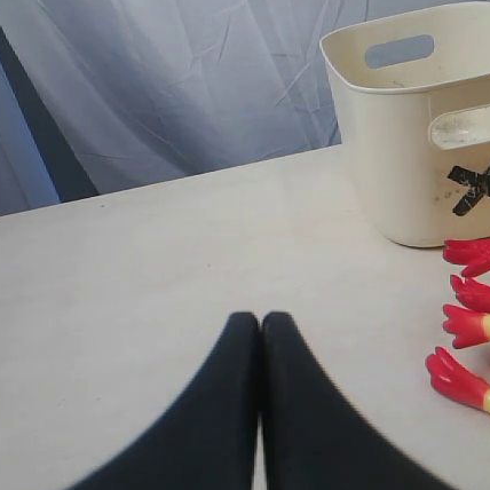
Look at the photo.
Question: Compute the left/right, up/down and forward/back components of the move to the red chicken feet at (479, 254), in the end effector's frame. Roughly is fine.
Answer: Right by 0.13 meters, down by 0.08 meters, forward by 0.20 meters

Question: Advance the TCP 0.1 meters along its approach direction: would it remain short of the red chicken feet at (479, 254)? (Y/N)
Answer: Y

